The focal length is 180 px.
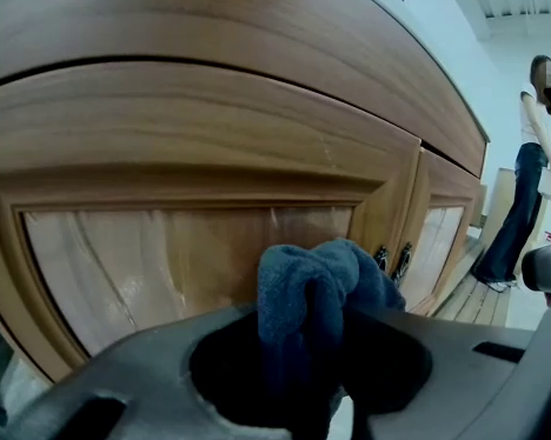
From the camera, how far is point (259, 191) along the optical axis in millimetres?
73

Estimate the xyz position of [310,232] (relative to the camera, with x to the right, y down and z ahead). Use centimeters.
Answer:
(1.8, 0.7, 9.4)

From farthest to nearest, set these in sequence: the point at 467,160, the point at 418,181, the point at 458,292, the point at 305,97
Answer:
the point at 458,292
the point at 467,160
the point at 418,181
the point at 305,97

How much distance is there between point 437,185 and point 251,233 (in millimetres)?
165

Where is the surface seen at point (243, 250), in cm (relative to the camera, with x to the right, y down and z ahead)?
(-1.5, 1.4, 8.4)

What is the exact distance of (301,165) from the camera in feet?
0.234

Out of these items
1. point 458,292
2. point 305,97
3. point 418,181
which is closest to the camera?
point 305,97

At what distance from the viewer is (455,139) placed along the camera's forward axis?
4.50 inches

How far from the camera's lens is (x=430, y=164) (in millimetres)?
105

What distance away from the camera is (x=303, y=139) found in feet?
0.220

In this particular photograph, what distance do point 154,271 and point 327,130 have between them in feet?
0.323

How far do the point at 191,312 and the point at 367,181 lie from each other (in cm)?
11.8

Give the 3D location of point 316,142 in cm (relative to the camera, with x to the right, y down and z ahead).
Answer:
(1.7, -3.3, 6.9)

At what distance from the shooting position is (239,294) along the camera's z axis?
9.2cm

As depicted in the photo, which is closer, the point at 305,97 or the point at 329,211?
the point at 305,97

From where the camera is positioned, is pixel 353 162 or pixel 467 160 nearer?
pixel 353 162

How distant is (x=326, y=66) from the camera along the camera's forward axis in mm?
58

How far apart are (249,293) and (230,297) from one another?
0.40 inches

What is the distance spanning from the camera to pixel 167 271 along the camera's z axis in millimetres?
75

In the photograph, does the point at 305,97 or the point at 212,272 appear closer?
the point at 305,97

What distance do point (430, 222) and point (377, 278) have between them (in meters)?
0.121

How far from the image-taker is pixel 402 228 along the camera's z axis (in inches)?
4.54

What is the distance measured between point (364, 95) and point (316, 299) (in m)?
0.100
